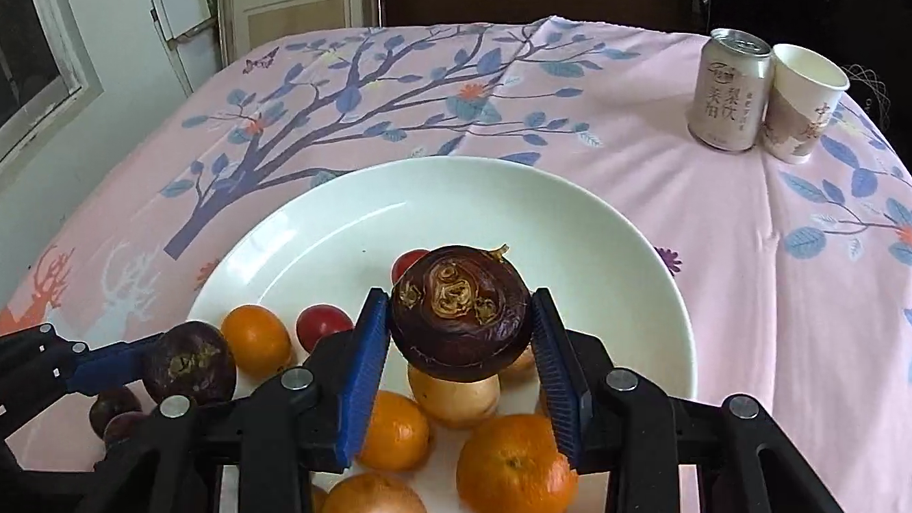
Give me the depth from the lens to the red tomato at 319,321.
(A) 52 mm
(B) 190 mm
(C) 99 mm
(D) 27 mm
(B)
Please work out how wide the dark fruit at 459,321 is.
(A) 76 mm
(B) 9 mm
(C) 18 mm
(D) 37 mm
(D)
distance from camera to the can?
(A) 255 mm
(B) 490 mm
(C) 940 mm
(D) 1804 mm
(A)
